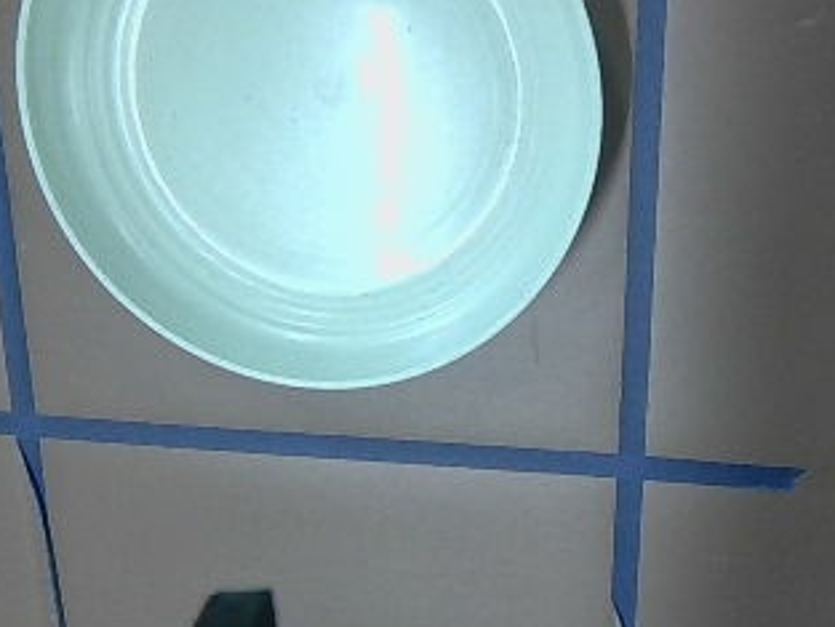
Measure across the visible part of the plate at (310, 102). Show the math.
Actual size ≈ 19.4 cm
Edges: (20, 85), (598, 85)
Size in the image = 598 - 20 = 578 px
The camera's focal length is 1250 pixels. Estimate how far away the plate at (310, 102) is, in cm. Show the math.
Distance from the camera = focal length × actual size / size in the image = 1250 × 19.4 / 578 = 42.0 cm
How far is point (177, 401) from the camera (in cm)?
47.5
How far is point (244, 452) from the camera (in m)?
0.479
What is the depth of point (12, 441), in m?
0.490
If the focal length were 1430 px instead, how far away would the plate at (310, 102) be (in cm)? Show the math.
Distance from the camera = focal length × actual size / size in the image = 1430 × 19.4 / 578 = 48.0 cm
